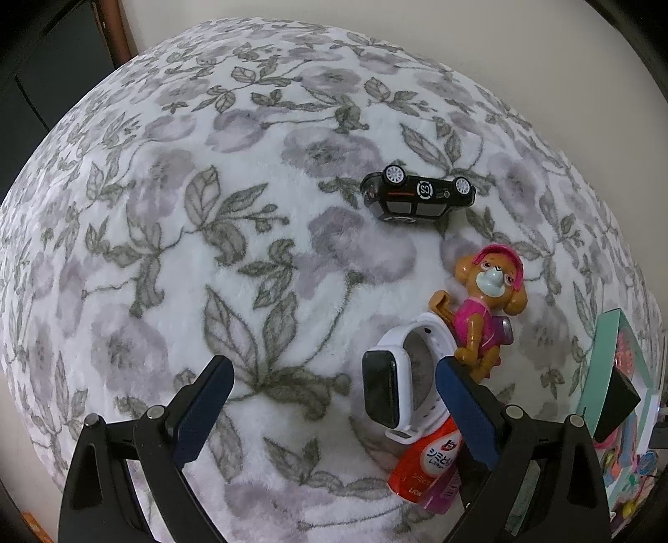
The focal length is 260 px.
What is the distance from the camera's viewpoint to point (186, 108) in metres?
0.176

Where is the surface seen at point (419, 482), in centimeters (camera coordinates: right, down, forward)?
(4.3, 9.8, 9.5)

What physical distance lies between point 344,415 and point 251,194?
142 mm

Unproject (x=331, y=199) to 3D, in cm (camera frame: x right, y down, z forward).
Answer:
(-0.1, -5.4, 15.4)

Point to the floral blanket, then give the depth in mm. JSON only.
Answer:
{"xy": [175, 234], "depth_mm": 140}

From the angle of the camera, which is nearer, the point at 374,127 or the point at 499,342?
the point at 499,342

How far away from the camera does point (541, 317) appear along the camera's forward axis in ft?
0.476

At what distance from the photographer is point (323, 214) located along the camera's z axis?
0.151 meters

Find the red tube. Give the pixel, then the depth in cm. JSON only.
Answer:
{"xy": [430, 464], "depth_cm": 9.9}

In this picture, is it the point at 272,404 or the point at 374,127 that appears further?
the point at 374,127

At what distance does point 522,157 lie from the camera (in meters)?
0.193

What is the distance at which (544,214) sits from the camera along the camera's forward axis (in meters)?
0.172

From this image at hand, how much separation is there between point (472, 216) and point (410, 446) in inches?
6.17

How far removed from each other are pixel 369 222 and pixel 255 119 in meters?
0.133

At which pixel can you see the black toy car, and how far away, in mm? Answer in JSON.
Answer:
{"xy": [418, 196], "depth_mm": 130}

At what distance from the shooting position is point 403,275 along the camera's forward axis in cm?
14.4

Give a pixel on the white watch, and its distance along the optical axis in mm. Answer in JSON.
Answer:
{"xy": [401, 376], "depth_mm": 99}

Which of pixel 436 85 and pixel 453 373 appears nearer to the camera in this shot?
pixel 453 373

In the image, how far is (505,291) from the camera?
115 mm

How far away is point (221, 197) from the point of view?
0.149 meters

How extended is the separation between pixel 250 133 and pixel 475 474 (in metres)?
0.265
